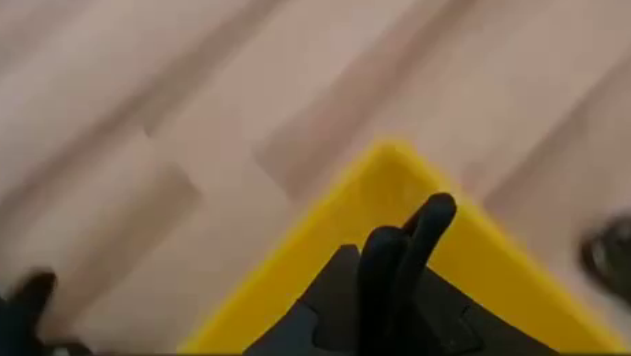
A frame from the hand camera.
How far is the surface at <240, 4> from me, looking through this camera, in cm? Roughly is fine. The depth is 23 centimetres.
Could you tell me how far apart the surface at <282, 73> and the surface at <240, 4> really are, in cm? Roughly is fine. They're about 4 centimetres apart.
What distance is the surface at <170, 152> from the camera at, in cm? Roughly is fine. I'd say 22 centimetres.
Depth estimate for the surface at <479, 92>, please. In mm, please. I'd say 224 millimetres.
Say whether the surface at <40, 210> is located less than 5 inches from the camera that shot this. No
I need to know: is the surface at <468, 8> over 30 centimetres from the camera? No
